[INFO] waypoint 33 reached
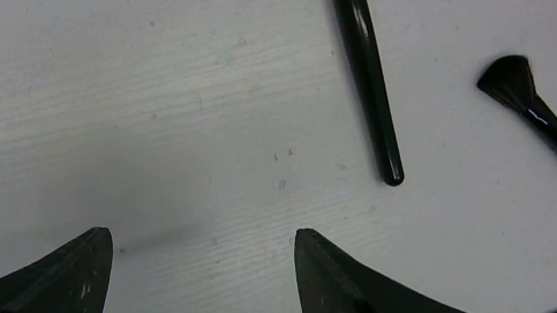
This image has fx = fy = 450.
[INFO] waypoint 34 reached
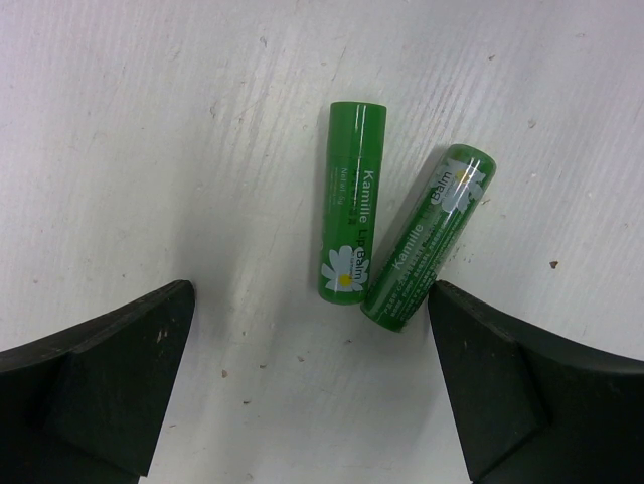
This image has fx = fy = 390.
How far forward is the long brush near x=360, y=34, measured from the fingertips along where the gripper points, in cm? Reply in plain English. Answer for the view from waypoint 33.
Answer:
Looks like 11.5 cm.
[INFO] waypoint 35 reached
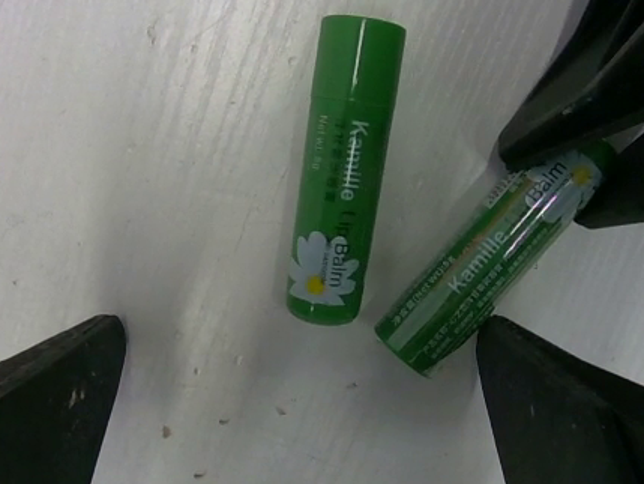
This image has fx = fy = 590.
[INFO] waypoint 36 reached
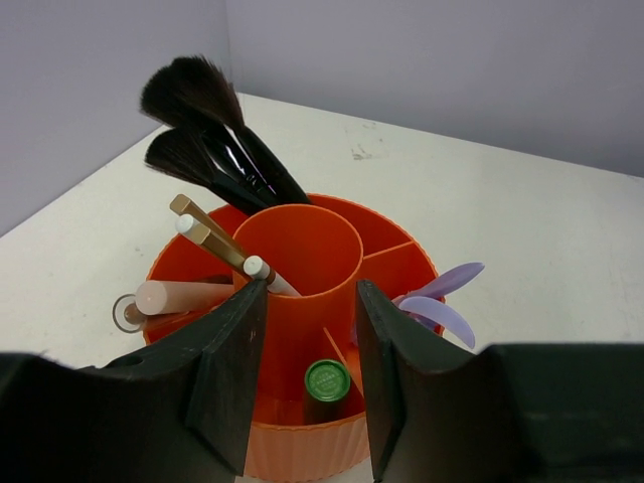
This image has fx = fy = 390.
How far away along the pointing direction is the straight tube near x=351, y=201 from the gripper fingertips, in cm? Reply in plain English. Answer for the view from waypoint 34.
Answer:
It's 1.1 cm.
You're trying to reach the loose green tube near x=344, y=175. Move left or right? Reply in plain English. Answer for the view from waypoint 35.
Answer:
I'm going with right.
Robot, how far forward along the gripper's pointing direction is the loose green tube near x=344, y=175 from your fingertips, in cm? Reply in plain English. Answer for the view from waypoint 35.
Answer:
1.4 cm.
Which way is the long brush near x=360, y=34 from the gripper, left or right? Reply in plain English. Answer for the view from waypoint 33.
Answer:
The long brush near x=360, y=34? right.
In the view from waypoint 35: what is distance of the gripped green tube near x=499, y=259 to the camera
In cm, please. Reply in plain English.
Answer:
13.2 cm from the camera.
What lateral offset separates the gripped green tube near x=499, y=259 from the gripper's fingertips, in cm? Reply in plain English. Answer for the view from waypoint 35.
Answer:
Should be 4.6 cm to the right.
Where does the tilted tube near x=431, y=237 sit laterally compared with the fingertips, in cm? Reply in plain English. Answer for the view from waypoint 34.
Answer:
4.2 cm to the right, more or less.
